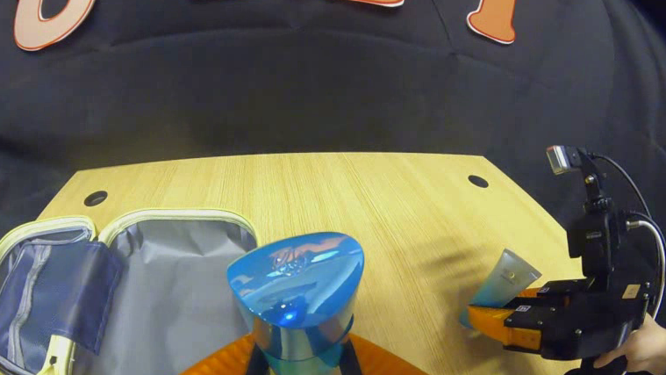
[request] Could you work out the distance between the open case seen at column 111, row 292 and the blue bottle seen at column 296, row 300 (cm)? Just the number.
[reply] 35
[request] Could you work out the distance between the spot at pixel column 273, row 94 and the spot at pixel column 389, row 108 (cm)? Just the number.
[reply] 25
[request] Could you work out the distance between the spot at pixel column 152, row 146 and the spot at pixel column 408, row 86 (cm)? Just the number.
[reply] 58
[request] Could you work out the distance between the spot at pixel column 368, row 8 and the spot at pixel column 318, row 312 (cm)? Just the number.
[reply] 57
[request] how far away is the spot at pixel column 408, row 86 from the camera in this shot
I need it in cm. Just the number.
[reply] 57
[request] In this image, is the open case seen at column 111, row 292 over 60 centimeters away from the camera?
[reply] no
